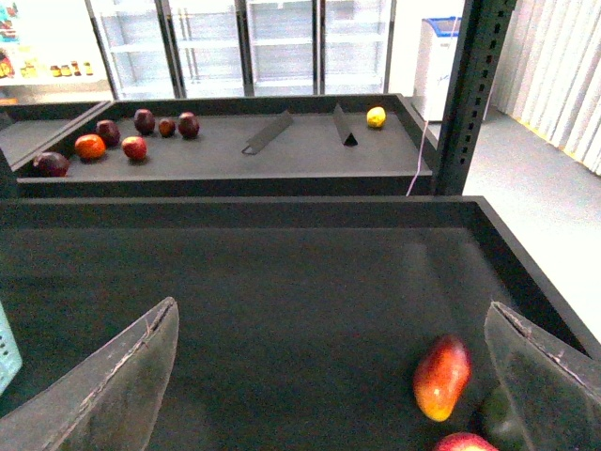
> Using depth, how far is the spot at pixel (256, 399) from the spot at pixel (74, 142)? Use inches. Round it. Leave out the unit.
44
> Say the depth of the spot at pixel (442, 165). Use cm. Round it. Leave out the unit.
82
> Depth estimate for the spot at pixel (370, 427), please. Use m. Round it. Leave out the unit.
0.47
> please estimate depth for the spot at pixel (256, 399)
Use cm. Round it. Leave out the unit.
51
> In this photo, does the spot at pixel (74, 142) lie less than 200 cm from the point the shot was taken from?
Yes.
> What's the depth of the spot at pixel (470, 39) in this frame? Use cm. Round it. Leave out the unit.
67
